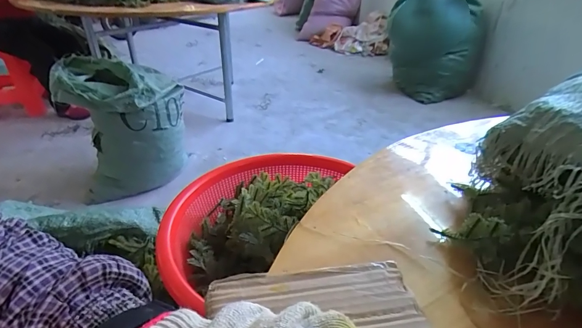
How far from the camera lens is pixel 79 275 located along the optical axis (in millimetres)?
248

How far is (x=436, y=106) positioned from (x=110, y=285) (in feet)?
8.129

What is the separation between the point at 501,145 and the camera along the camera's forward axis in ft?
1.181

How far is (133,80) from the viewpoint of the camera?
129.1 cm

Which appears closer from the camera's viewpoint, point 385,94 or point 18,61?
point 18,61

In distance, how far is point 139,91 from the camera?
51.31 inches

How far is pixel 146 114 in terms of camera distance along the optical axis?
1.359 metres

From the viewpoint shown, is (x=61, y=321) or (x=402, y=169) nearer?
(x=61, y=321)

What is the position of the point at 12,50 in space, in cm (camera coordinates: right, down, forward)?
(-147.8, -60.1, 186.8)

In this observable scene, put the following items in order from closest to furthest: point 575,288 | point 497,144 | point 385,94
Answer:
point 575,288 < point 497,144 < point 385,94

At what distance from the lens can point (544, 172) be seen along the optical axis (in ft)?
1.057

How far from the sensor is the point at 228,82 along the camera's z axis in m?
2.312

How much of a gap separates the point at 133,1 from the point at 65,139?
3.088 feet

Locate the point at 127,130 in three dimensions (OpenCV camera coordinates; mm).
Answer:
(-636, -131, 1372)

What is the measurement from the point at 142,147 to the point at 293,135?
2.957 ft

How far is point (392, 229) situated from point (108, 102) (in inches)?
46.38

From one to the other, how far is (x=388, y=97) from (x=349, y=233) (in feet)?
7.399

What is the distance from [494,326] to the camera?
28.2 cm

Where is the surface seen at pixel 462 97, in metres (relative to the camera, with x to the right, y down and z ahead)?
(1.147, -0.448, 2.359)

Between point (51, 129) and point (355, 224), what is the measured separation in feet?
6.966

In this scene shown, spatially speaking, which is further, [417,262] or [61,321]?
[417,262]

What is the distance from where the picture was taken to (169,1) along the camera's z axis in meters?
1.621

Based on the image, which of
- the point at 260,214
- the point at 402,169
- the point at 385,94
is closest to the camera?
the point at 402,169
